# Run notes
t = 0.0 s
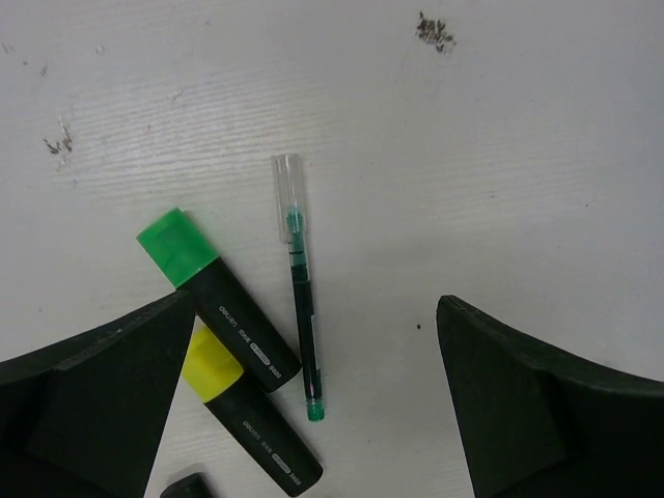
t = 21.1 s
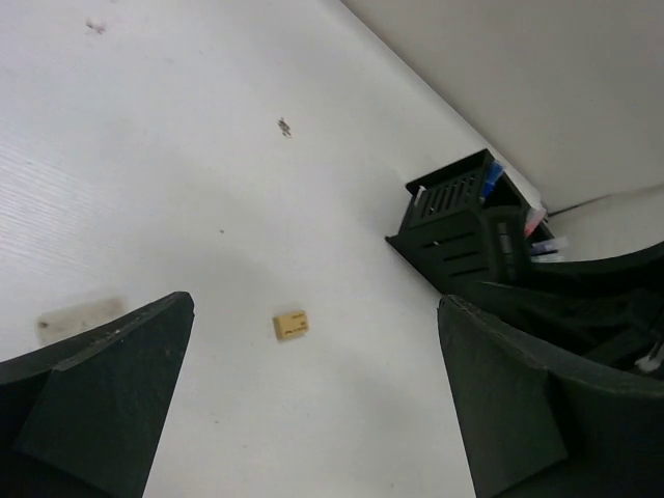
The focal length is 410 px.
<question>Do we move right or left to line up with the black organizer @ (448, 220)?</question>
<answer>right</answer>
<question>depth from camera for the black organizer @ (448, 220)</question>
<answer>approximately 455 millimetres</answer>
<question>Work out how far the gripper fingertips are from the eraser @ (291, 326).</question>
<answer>approximately 254 millimetres</answer>
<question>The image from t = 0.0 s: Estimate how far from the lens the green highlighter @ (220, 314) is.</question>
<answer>approximately 201 millimetres</answer>
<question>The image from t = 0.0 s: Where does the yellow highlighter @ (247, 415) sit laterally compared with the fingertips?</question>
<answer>36 millimetres to the left</answer>
